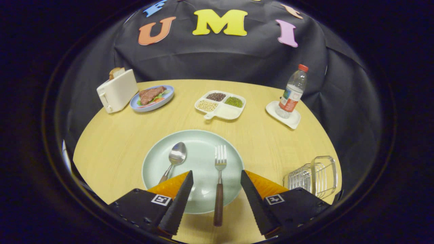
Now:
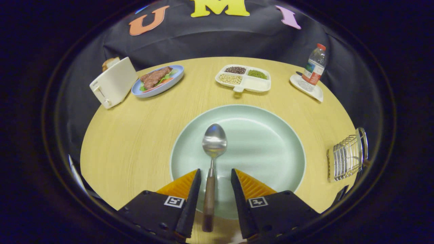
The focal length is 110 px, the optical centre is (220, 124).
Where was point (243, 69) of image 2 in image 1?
[223, 96]
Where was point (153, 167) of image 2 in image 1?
[134, 165]
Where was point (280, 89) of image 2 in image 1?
[251, 116]
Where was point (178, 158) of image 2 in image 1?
[150, 161]
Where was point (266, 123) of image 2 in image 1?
[220, 147]
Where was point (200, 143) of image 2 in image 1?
[167, 154]
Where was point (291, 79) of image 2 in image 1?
[268, 106]
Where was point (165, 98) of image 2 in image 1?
[153, 116]
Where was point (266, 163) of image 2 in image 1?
[211, 178]
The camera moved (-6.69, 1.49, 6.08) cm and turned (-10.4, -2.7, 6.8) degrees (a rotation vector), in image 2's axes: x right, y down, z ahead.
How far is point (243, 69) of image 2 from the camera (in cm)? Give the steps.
Same point in image 1: (223, 96)
Lens distortion: too large to triangulate
Depth ≈ 32.5 cm
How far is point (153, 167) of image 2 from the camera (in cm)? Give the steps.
Same point in image 1: (134, 165)
Lens distortion: too large to triangulate
Depth ≈ 14.8 cm
